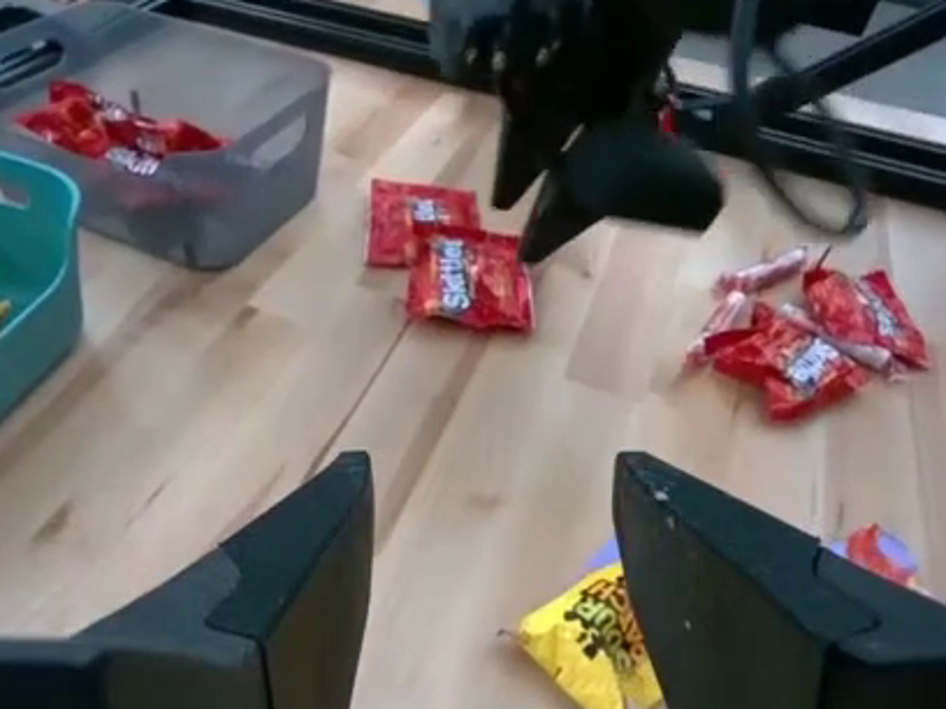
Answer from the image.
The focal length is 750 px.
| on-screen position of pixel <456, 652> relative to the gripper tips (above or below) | below |
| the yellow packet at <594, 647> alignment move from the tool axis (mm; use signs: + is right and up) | 47, -130 |
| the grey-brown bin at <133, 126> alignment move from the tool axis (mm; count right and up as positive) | -200, 28 |
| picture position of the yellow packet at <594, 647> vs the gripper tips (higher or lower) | lower |
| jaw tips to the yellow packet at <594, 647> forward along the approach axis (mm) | 114 |
